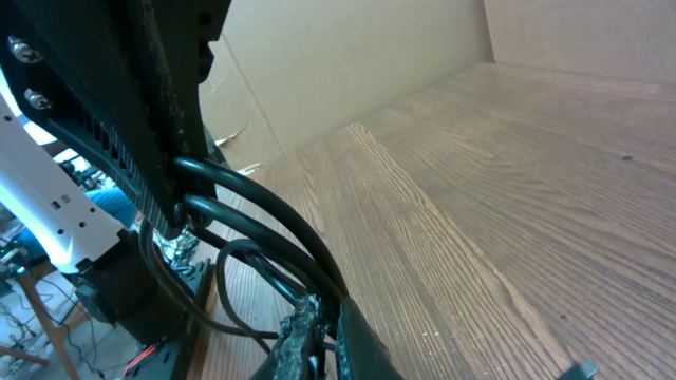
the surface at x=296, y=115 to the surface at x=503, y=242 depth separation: 21 inches
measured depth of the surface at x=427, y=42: 35 inches
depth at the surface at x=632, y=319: 10 inches
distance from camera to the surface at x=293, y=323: 3 inches
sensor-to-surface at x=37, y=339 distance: 85 inches
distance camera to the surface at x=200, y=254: 25 inches
